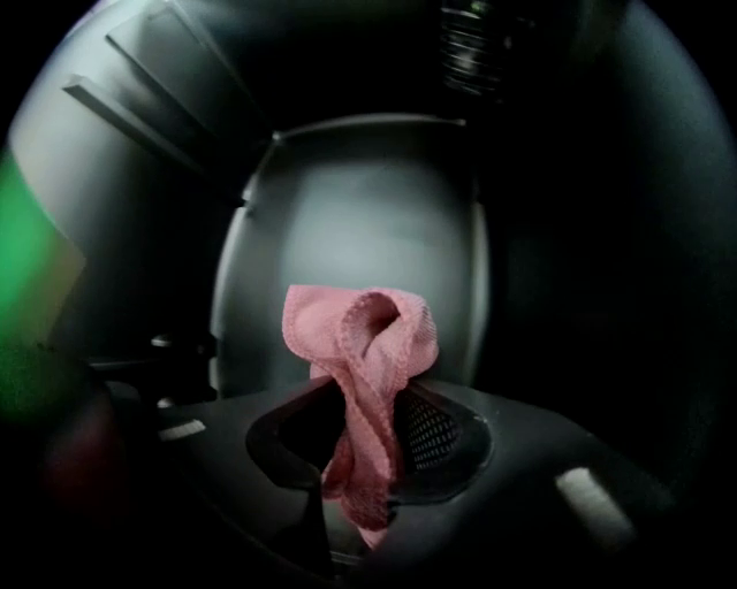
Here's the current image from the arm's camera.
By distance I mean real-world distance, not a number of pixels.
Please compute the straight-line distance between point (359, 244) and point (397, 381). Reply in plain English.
About 12.8 centimetres.

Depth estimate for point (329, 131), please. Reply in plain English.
The camera is 18.8 centimetres from point (329, 131).

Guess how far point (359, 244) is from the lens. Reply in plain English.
Approximately 16.7 centimetres.

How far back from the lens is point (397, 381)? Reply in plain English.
Estimated at 7.9 centimetres.

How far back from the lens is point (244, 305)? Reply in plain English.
Point (244, 305) sits about 17.5 centimetres away.

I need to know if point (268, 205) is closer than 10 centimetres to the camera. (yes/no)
no

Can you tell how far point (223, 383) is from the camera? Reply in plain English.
Looks like 16.7 centimetres.

